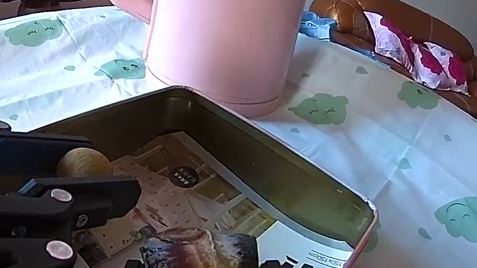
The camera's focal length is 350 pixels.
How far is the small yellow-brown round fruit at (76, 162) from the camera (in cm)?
14.8
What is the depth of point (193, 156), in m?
0.235
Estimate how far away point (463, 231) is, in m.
0.235
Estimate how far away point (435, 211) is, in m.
0.253
